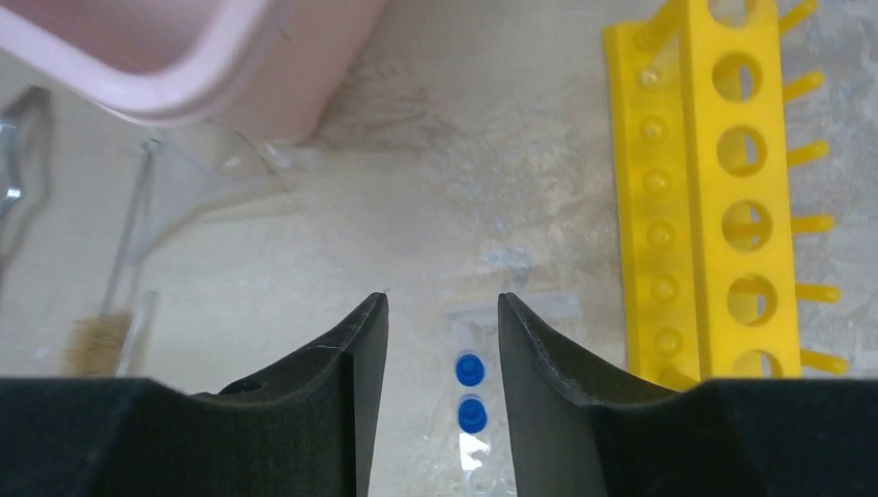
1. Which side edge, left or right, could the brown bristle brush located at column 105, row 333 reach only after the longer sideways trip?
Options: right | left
right
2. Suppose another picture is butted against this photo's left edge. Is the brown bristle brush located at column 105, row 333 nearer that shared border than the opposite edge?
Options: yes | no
yes
